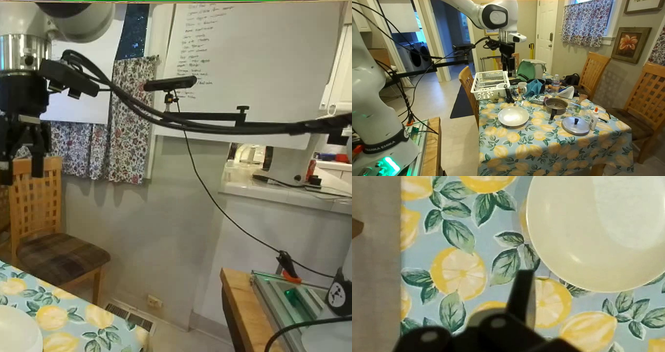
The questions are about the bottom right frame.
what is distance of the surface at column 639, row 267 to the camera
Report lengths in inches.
About 19.8 inches
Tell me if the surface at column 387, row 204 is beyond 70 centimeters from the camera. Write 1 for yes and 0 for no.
1
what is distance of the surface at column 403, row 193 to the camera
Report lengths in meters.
About 0.512 meters
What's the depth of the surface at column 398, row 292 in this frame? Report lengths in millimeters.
About 1432 millimeters
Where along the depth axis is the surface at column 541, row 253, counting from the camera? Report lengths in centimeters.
About 49.4 centimeters
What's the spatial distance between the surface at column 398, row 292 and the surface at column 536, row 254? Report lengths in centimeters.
About 100.1 centimeters
